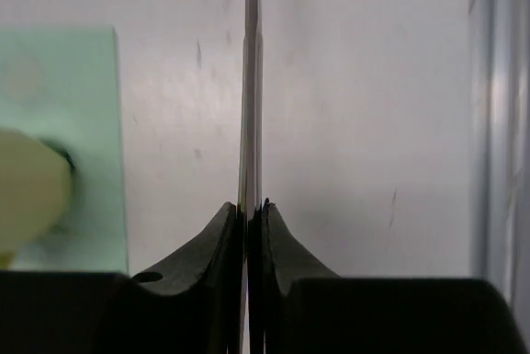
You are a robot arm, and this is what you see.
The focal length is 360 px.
the thin metal utensil seen at <252, 84> separation from fingertips (inches): 5.5
